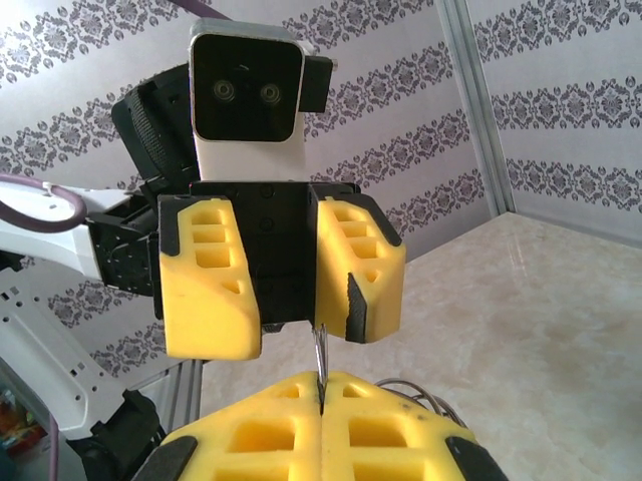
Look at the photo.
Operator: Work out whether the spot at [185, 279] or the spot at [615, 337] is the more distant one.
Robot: spot at [615, 337]
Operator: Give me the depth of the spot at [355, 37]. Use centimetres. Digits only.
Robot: 72.3
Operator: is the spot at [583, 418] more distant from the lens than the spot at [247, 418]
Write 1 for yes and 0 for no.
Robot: 1
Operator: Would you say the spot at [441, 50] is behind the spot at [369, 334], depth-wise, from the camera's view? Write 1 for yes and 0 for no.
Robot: 1
